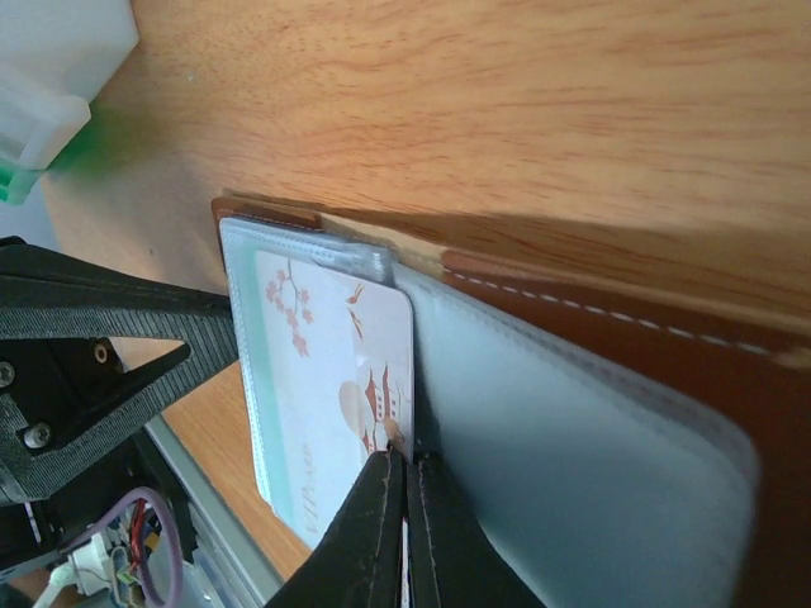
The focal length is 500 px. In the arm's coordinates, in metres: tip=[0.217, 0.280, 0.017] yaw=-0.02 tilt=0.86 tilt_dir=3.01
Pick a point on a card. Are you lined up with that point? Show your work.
Card: at (338, 329)
Where the gripper would land if lowered straight down: (441, 455)
Offset right in the image: about -0.020 m
Offset up in the image: about 0.024 m
Image right, in the arm's axes = (cos(yaw), sin(yaw)) = (cos(-0.02), sin(-0.02)) = (1.000, -0.020)
Image up, in the arm's axes = (-sin(yaw), cos(yaw)) = (0.020, 1.000)
Move = offset right * image right + offset up * image up = -0.020 * (1.000, -0.020) + 0.024 * (0.020, 1.000) = (-0.020, 0.024) m
Target = tip + move = (0.217, 0.280) + (-0.020, 0.024) = (0.197, 0.304) m
Distance to move = sqrt((-0.020)^2 + 0.024^2) = 0.031 m
Lined up (within 0.02 m)? 0.031 >= 0.02, so no
